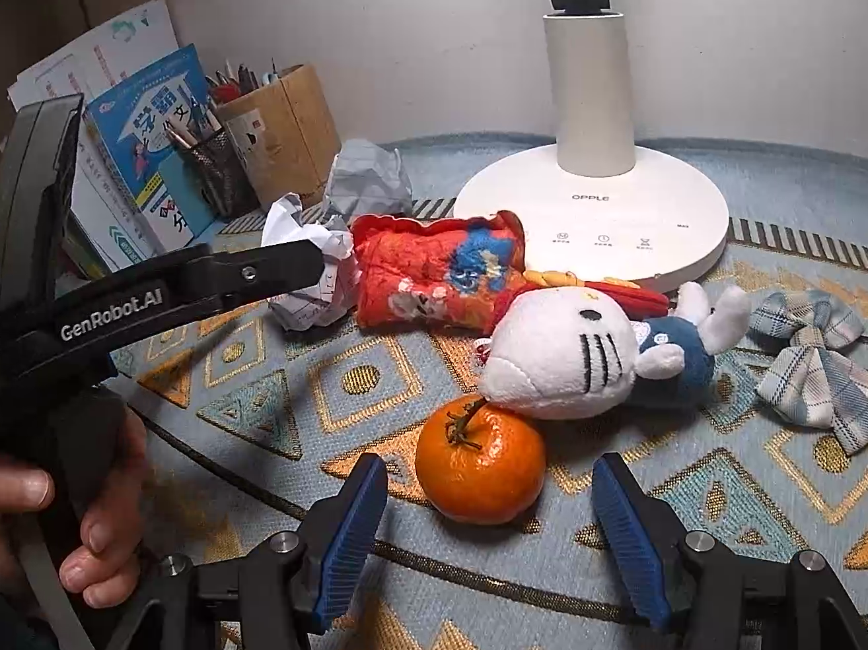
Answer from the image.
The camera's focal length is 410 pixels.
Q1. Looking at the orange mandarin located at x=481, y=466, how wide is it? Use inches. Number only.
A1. 1.5

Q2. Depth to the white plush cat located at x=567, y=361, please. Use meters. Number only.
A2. 0.109

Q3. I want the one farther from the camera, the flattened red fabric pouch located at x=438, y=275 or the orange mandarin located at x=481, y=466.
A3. flattened red fabric pouch

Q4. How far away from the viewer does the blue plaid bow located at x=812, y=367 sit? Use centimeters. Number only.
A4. 11.8

